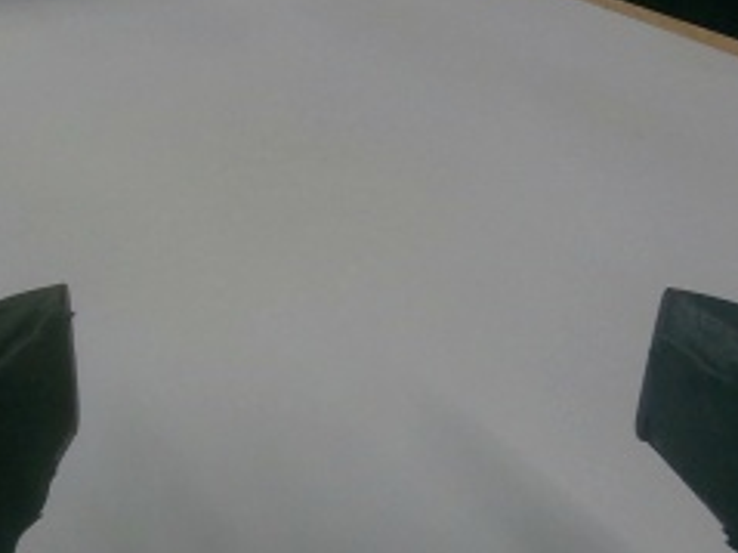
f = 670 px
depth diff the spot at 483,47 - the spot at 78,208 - 15.6 centimetres
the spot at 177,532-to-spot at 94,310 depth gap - 4.8 centimetres
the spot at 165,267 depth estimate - 21.6 centimetres
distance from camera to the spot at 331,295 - 21.8 centimetres
